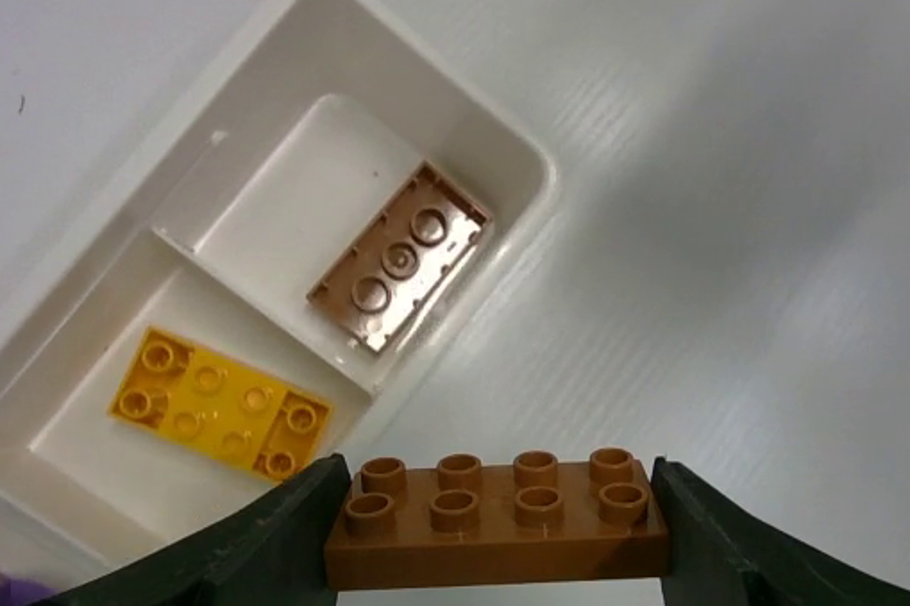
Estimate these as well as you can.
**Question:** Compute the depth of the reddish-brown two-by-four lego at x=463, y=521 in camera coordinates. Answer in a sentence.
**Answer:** Its depth is about 12.9 cm.

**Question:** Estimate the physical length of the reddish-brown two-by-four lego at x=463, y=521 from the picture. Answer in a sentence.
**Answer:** I'd say 6.2 cm.

